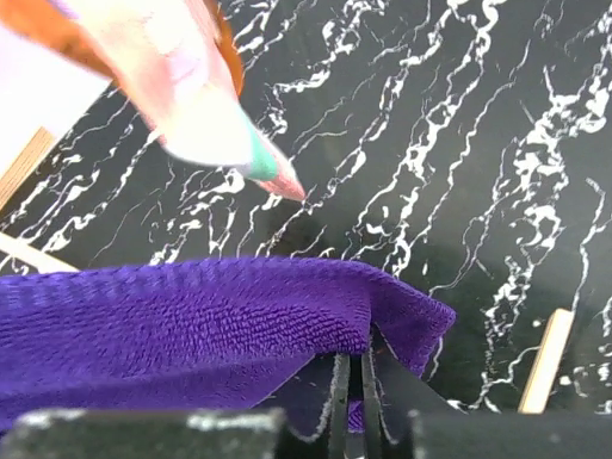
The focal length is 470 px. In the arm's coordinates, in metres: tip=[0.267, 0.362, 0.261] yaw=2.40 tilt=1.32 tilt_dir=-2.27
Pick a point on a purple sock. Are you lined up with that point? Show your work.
Purple sock: pixel (178, 326)
Spot straight below the gripper: (354, 332)
Gap right in the image ≈ -0.050 m
Gap up in the image ≈ -0.001 m
Image right, in the arm's axes = (cos(yaw), sin(yaw)) = (cos(2.40), sin(2.40)) = (-0.737, 0.675)
Image up, in the arm's axes = (-sin(yaw), cos(yaw)) = (-0.675, -0.737)
Move = gap right × image right + gap up × image up = -0.050 × (-0.737, 0.675) + (-0.001) × (-0.675, -0.737) = (0.038, -0.033) m
Goal = tip + move = (0.267, 0.362) + (0.038, -0.033) = (0.305, 0.329) m
Distance to move = √(0.038² + (-0.033)²) = 0.050 m
Lined up (within 0.02 m)? 0.050 ≥ 0.02, so no
